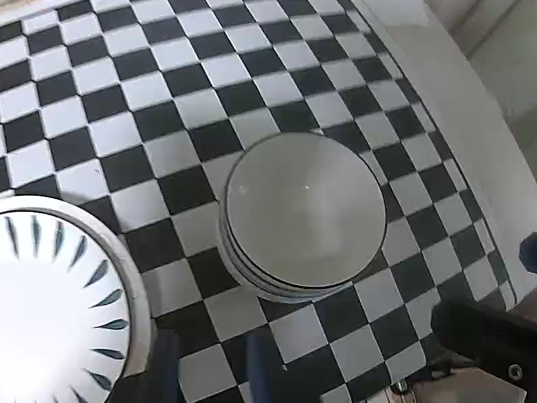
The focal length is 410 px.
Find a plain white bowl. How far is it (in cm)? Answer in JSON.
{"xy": [305, 206], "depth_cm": 27.4}
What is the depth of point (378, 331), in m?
0.340
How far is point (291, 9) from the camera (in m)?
0.447
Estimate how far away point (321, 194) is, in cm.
27.5
